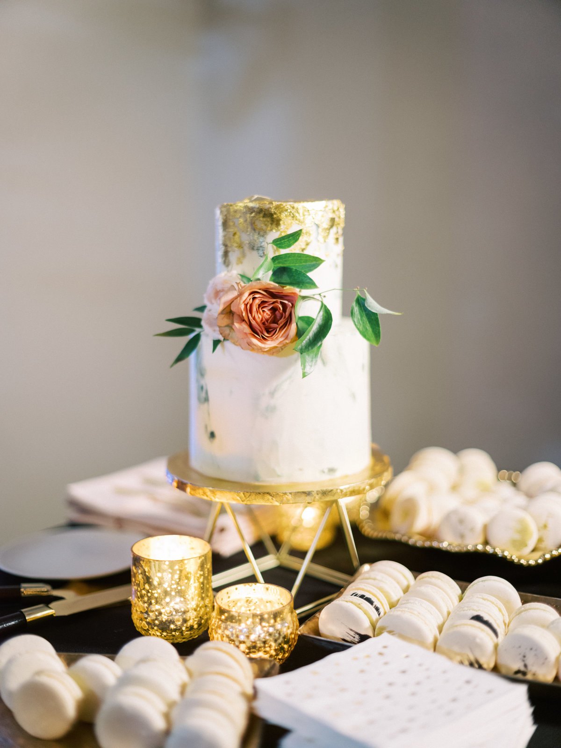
(1) Test: the small gold votive candle holder at pixel [172, 586] width greater than 0.1 meters? (yes/no)
Solution: No.
(2) how wide would u say the two-tier wedding cake at pixel [272, 355] is
(in metres)
Solution: 0.146
(3) If you stretched a string from the two-tier wedding cake at pixel [272, 355] straight to the gold geometric cake stand at pixel [280, 498], how long would it be? (in metres)
Solution: 0.113
